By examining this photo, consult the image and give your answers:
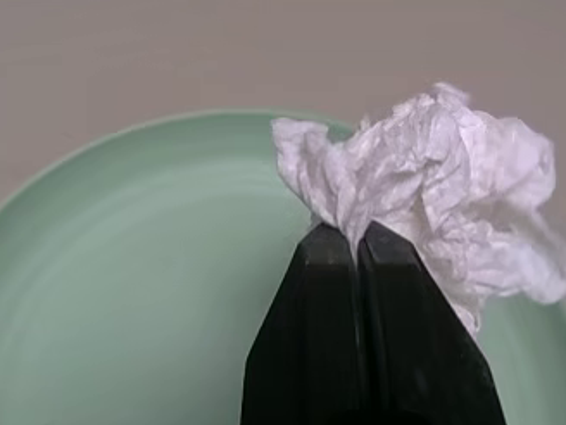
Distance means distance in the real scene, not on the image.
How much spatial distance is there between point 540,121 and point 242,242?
15.5cm

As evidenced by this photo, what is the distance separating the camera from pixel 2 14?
13.40 inches

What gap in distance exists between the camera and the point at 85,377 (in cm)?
20.9

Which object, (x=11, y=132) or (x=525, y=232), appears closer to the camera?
(x=525, y=232)

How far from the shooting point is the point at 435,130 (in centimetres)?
12.4

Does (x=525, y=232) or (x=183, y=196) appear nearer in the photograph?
(x=525, y=232)

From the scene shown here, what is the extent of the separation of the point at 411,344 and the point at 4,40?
0.301m

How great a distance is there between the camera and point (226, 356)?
0.218 metres

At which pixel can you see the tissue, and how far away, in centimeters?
(442,192), 12.7 centimeters

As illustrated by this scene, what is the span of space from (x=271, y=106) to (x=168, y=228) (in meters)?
0.089

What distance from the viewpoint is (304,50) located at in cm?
33.1

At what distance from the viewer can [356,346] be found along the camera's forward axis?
9.2 centimetres

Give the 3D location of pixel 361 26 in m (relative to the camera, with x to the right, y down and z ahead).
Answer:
(0.040, -0.097, 0.346)

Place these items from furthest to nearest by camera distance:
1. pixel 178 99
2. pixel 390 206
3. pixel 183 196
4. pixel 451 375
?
1. pixel 178 99
2. pixel 183 196
3. pixel 390 206
4. pixel 451 375

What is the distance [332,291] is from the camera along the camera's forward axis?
10.2 cm

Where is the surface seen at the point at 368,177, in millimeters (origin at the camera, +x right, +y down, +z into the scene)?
(16, -7, 125)

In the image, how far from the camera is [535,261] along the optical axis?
132 mm
